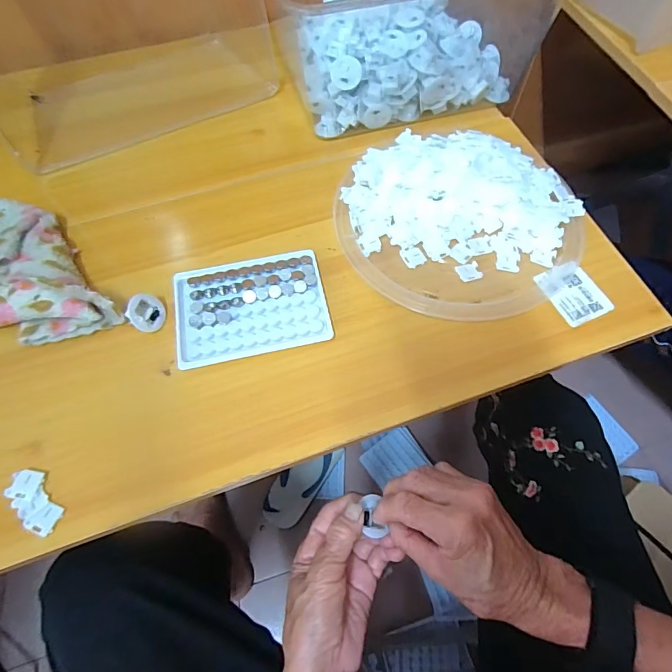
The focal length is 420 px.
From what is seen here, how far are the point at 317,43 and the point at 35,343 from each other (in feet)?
1.307

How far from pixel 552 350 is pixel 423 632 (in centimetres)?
52.4

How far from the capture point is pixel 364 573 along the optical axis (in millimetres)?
346

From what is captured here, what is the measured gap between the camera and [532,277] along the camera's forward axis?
382mm

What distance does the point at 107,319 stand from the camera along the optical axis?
36.8 centimetres

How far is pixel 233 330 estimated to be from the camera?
0.365 metres

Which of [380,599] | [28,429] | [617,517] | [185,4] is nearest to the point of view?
[28,429]

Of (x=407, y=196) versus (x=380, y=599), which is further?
(x=380, y=599)

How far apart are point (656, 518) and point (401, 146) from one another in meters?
0.510

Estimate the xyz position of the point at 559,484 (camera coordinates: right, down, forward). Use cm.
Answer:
(21.5, 14.2, 39.7)

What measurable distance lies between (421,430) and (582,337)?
1.522 ft

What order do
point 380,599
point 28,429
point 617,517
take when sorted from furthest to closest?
1. point 380,599
2. point 617,517
3. point 28,429

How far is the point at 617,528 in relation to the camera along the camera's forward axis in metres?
0.374

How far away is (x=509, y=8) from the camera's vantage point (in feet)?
1.718

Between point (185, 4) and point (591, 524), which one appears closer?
point (591, 524)

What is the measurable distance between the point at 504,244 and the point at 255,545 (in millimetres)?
618

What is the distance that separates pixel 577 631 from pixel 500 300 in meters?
0.244

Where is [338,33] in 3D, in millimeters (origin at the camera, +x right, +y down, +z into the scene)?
(3, -315, 430)

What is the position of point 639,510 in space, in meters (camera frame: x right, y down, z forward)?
(0.354, 0.203, 0.478)

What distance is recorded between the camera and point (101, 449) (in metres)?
0.329

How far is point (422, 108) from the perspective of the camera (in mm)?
460

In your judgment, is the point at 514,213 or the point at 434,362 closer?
the point at 434,362

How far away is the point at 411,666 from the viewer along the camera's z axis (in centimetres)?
62.2
